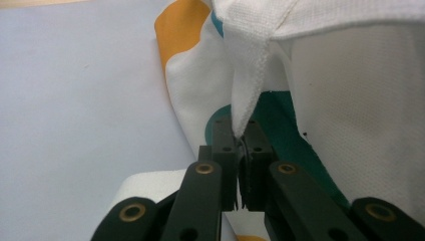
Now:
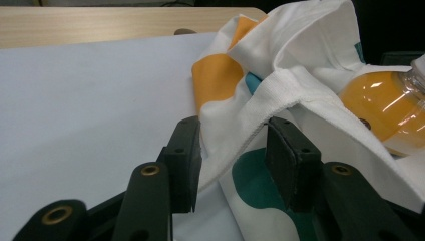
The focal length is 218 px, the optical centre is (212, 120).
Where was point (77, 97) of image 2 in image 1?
[10, 68]
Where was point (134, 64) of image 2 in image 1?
[86, 28]
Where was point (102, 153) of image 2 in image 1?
[44, 128]
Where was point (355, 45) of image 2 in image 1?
moved
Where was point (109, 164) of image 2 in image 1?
[53, 140]
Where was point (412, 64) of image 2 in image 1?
moved
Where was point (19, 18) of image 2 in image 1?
out of view
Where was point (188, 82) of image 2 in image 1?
[154, 43]
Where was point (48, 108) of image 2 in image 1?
out of view
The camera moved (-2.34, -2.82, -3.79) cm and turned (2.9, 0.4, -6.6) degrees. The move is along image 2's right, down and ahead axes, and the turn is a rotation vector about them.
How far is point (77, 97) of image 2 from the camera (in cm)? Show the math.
Same point in image 1: (10, 68)
Lens distortion: small
Corrected for the turn = (10, 68) rotated by (-2.9, -0.4, 6.6) degrees = (17, 57)
Parallax in x = 17 - 77 = -60 px
Pixels from centre = 17 - 212 = -195 px
Depth = (focal length × move right - pixels from centre × move ahead) / parallax = (218 × (-2.34) - (-195) × (-3.79)) / (-60) = (-510.12 - 739.05) / (-60) = -1249.17 / (-60) = 20.8 cm
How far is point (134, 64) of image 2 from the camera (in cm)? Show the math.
Same point in image 1: (86, 28)
Lens distortion: small
Corrected for the turn = (86, 28) rotated by (-2.9, -0.4, 6.6) degrees = (97, 27)
Parallax in x = 97 - 134 = -37 px
Pixels from centre = 97 - 212 = -115 px
Depth = (focal length × move right - pixels from centre × move ahead) / parallax = (218 × (-2.34) - (-115) × (-3.79)) / (-37) = (-510.12 - 435.85) / (-37) = -945.97 / (-37) = 25.6 cm
